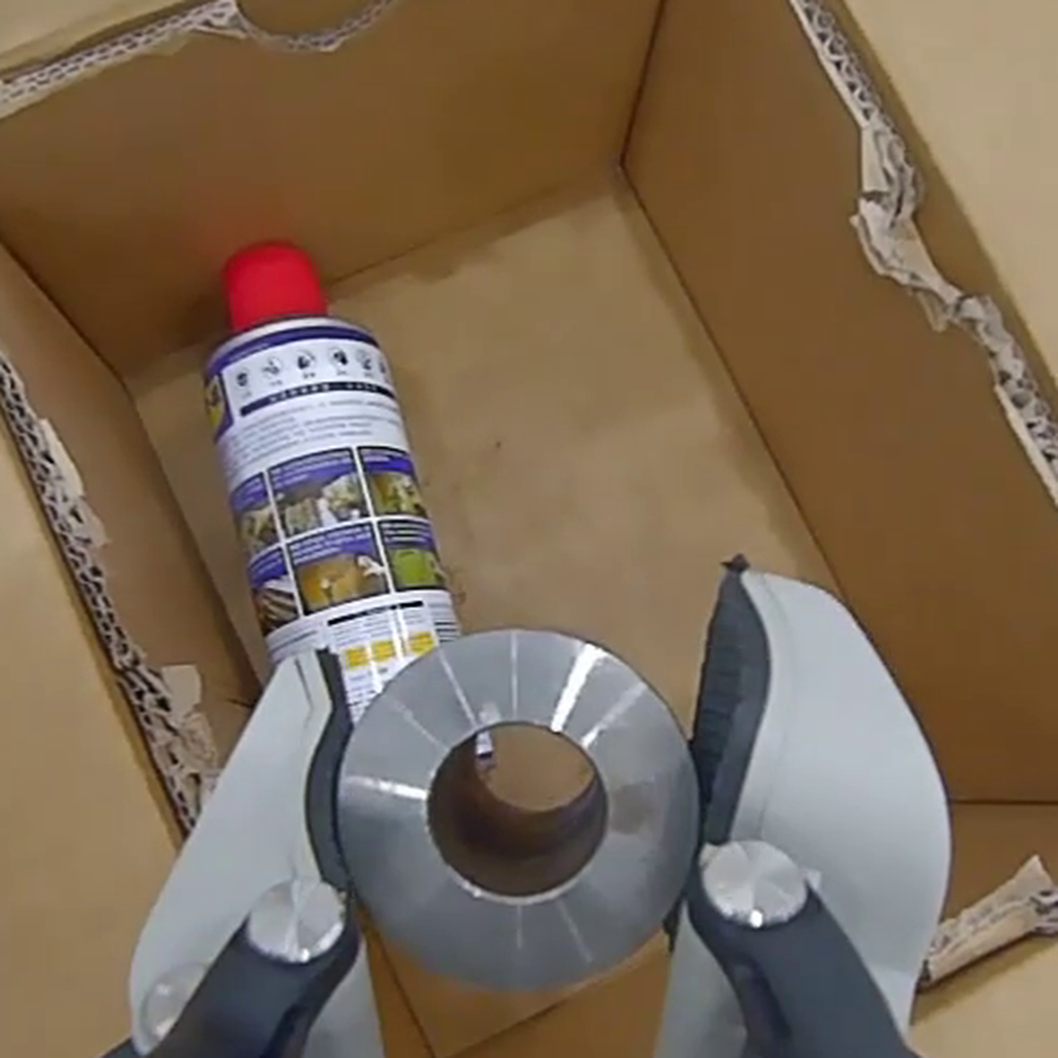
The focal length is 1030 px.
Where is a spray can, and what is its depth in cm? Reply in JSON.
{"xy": [329, 466], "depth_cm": 32.7}
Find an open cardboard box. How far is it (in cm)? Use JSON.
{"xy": [938, 99], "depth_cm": 25.3}
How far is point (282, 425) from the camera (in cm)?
32.7
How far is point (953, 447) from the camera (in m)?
0.289
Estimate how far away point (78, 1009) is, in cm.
21.6
